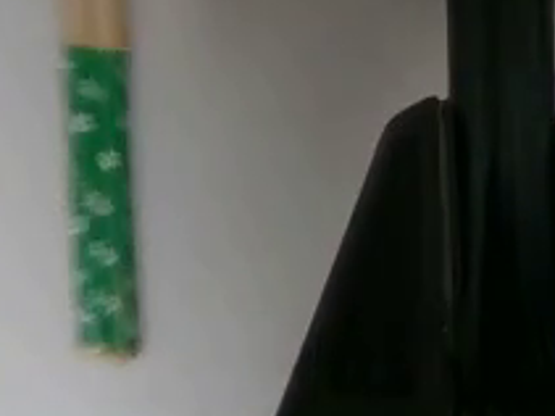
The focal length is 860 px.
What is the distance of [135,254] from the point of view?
8.83 inches

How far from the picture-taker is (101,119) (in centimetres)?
21.3

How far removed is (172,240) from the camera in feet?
0.73

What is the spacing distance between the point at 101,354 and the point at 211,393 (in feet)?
0.10

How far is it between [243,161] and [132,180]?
1.05 inches

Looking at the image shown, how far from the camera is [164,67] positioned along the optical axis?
0.705ft

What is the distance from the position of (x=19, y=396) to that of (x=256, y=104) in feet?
0.32

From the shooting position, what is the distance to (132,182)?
0.22m

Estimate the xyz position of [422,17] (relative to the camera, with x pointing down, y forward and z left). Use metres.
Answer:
(-0.045, 0.201, -0.034)

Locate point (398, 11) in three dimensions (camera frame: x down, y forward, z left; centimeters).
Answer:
(-4.7, 20.2, -2.9)

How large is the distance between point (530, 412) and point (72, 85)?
0.456 ft

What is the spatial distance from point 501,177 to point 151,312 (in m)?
0.13

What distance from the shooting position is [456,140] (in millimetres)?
124

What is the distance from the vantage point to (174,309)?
227mm

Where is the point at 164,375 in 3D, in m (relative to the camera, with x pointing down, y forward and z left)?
(0.042, 0.233, 0.028)

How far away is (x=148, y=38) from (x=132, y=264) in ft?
0.18

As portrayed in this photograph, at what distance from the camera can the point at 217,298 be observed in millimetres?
226

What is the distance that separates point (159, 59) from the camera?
21.4 cm
